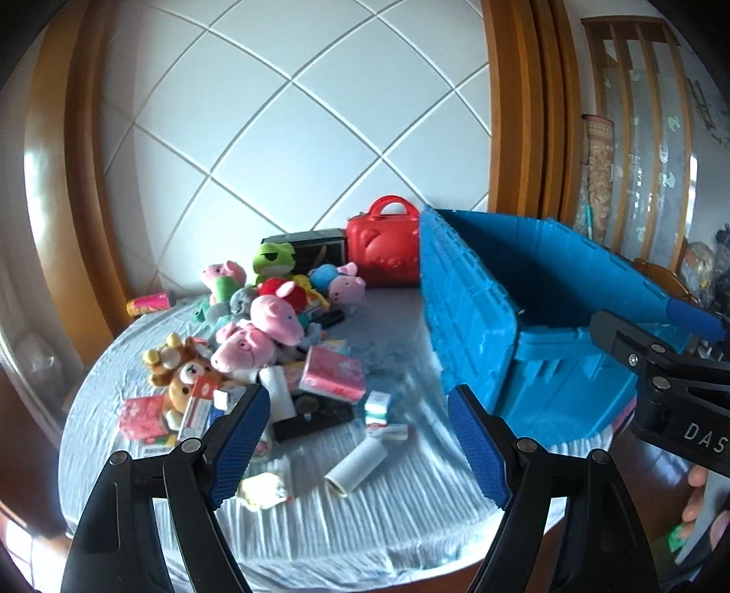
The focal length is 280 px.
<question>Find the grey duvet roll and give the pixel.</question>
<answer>No grey duvet roll in view, so I can't say.</answer>
